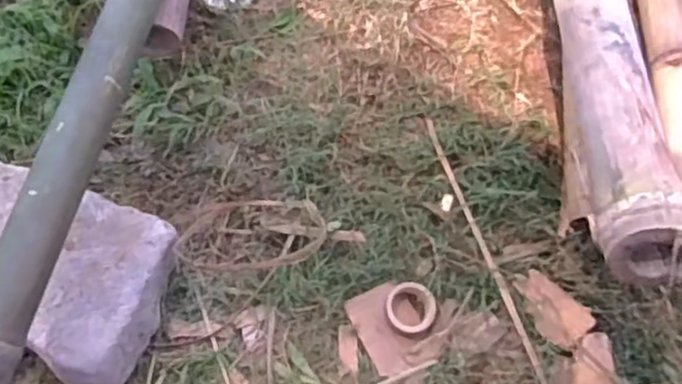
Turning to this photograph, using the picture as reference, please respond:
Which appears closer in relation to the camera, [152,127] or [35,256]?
[35,256]

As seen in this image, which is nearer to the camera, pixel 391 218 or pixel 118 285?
pixel 118 285

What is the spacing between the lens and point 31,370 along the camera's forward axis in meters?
0.764

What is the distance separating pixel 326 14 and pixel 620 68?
0.444 m

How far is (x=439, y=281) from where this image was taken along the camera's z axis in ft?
2.727

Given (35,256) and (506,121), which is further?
(506,121)

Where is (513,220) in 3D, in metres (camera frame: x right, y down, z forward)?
(0.201, 0.032, 0.851)

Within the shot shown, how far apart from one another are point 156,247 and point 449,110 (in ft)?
1.256

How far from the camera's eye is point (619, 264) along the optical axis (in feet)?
1.697

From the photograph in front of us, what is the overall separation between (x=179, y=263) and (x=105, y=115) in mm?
214

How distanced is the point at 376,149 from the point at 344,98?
0.080 metres

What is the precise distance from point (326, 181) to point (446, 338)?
0.230 meters

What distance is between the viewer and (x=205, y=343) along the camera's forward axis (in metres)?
0.797

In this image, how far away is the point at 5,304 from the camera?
1.992 ft

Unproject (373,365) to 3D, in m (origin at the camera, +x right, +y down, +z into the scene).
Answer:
(0.034, 0.193, 0.805)

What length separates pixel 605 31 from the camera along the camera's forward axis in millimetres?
584

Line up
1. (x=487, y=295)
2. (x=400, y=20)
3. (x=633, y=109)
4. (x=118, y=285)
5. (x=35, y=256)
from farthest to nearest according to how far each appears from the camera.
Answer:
(x=400, y=20), (x=487, y=295), (x=118, y=285), (x=35, y=256), (x=633, y=109)

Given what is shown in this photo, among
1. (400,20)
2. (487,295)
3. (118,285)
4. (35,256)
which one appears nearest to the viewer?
(35,256)

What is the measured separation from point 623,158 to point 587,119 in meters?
0.053

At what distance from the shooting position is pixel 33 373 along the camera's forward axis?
2.501 feet

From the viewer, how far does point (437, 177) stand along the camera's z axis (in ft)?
2.817

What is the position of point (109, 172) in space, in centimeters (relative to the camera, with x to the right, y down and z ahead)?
(-30.1, -2.5, 89.6)

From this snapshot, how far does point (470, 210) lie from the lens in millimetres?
838
